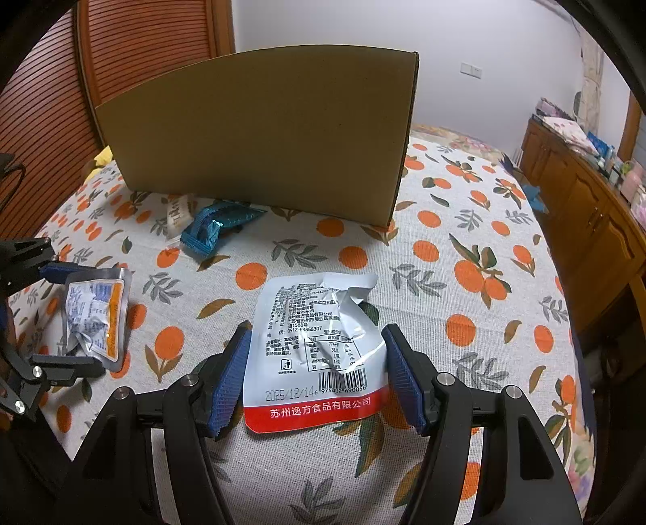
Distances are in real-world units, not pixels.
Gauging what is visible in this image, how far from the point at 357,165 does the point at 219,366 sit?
0.426 ft

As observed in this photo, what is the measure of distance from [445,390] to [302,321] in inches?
2.63

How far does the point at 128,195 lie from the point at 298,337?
0.28 meters

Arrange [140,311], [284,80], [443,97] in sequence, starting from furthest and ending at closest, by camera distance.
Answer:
[443,97] > [140,311] > [284,80]

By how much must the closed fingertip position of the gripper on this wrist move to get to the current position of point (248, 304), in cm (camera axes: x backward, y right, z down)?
(-0.8, -4.0, -1.6)

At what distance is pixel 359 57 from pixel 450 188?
172 mm

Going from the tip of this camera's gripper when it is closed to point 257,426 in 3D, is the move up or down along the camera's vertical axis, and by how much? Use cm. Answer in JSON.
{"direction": "down", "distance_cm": 3.1}

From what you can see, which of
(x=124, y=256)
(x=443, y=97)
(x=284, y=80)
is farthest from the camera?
(x=443, y=97)

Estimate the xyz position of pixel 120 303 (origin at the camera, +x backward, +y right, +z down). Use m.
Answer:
(-0.116, -0.120, 0.022)

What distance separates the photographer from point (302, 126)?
0.13m

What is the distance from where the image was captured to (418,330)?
0.405 ft

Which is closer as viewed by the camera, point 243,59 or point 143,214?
point 243,59

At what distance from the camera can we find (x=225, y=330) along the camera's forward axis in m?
0.13

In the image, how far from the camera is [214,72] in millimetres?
108

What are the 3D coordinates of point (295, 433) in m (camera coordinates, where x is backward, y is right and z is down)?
(-0.093, -0.009, 0.074)

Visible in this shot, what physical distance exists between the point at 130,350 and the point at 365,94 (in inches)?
7.77

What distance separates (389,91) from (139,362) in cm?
20.1

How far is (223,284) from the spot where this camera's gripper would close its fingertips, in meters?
0.07

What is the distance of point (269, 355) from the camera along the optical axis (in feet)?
0.33

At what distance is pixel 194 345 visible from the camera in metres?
0.12

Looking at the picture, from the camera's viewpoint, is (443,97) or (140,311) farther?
(443,97)

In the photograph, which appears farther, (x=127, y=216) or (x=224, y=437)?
(x=127, y=216)

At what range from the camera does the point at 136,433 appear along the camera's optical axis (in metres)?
0.05

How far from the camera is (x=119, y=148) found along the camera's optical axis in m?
0.18

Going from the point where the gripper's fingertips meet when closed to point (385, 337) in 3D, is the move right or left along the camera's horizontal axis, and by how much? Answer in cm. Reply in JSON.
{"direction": "right", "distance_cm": 3.0}

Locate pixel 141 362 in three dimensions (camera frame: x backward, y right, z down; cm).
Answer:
(-11.0, -10.1, 5.5)

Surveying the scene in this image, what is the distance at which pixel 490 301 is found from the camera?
0.431 feet
